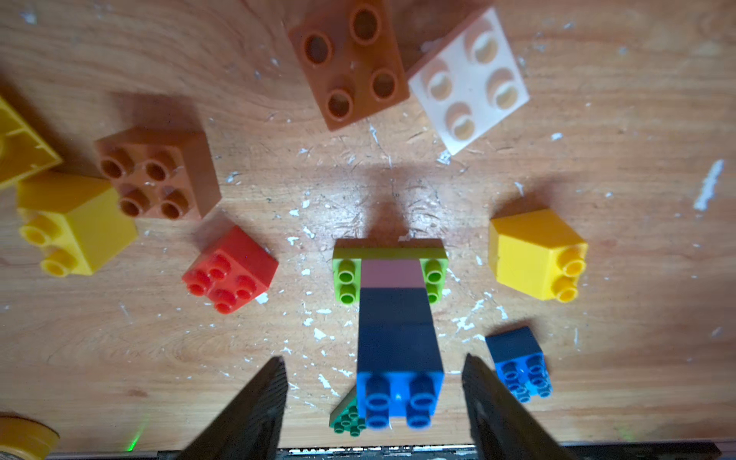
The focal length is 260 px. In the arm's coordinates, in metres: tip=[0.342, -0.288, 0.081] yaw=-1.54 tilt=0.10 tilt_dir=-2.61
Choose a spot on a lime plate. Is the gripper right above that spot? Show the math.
Lime plate: pixel (346, 276)
Going straight down, the gripper lands at: (371, 368)
Gap right in the picture ≈ -0.011 m
Gap up in the picture ≈ -0.005 m (measured in the arm's xy plane; from this camera angle, the point appears above the landing spot)
Picture right, in the arm's axes = (cos(yaw), sin(yaw)) = (cos(-1.54), sin(-1.54)) = (0.031, -1.000)
Picture up, in the arm's axes = (-sin(yaw), cos(yaw)) = (1.000, 0.031)
Move = gap right * picture right + gap up * picture up = -0.011 * (0.031, -1.000) + (-0.005) * (1.000, 0.031) = (-0.005, 0.011) m
New position = tip + move = (0.342, -0.288) + (-0.005, 0.011) = (0.337, -0.277) m
Length of the move = sqrt((-0.005)^2 + 0.011^2) = 0.012 m
Lined up (within 0.02 m)? 0.012 < 0.02, so yes
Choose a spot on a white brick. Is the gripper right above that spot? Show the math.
White brick: pixel (469, 79)
Going straight down, the gripper lands at: (371, 368)
Gap right in the picture ≈ 0.037 m
Gap up in the picture ≈ 0.086 m
Picture right, in the arm's axes = (cos(yaw), sin(yaw)) = (cos(-1.54), sin(-1.54)) = (0.031, -1.000)
Picture up, in the arm's axes = (-sin(yaw), cos(yaw)) = (1.000, 0.031)
Move = gap right * picture right + gap up * picture up = 0.037 * (0.031, -1.000) + 0.086 * (1.000, 0.031) = (0.087, -0.034) m
New position = tip + move = (0.342, -0.288) + (0.087, -0.034) = (0.429, -0.322) m
Length of the move = sqrt(0.087^2 + (-0.034)^2) = 0.093 m
Lined up (within 0.02 m)? 0.093 >= 0.02, so no
